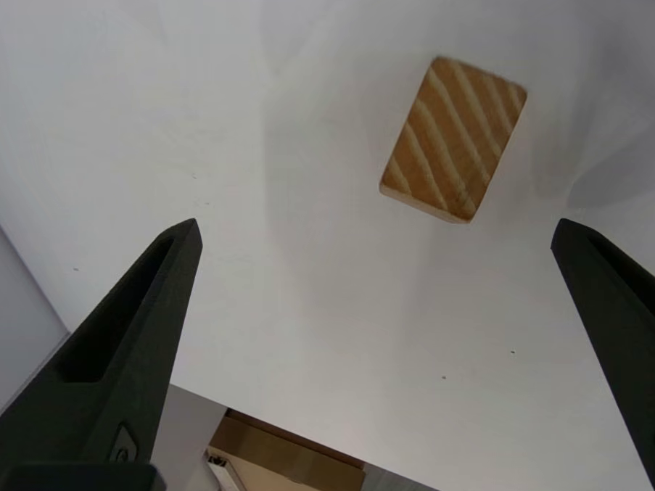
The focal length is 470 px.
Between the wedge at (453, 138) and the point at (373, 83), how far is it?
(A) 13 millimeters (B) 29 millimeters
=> (B) 29 millimeters
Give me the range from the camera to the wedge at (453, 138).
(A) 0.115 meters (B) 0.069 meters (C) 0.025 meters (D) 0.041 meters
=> (A) 0.115 meters
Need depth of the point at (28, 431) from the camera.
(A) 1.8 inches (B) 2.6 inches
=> (B) 2.6 inches
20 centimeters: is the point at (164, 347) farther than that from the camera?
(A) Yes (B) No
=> (B) No
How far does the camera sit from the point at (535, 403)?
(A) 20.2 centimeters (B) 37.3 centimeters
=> (A) 20.2 centimeters
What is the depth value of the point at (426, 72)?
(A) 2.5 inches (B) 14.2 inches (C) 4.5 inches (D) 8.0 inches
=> (C) 4.5 inches
